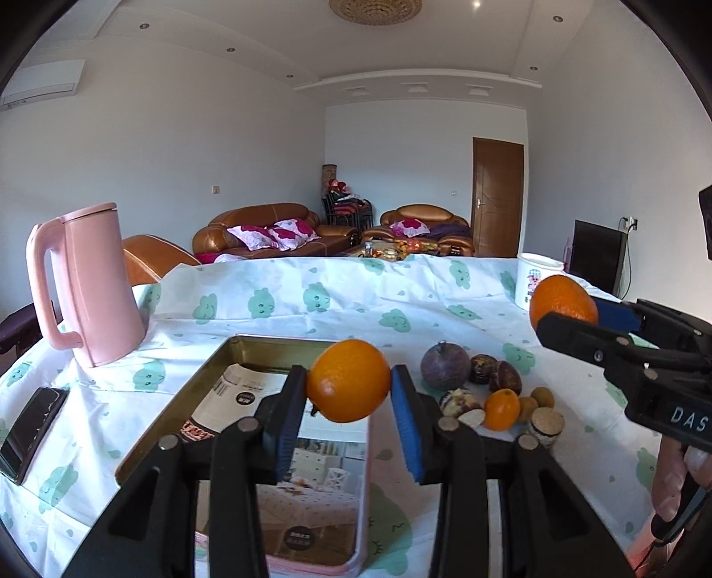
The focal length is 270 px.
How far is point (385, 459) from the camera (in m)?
0.181
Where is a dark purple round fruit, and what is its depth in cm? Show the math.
Location: (446, 362)
Edge pixels: (439, 389), (452, 343)
Size in the image = √((452 - 439)² + (389 - 343)²) = 48 px
Physical size ≈ 4.5 cm
Depth = focal length × physical size / size in the image = 270 × 4.5 / 48 = 25.3 cm
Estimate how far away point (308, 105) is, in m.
3.656
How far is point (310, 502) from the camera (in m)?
0.144
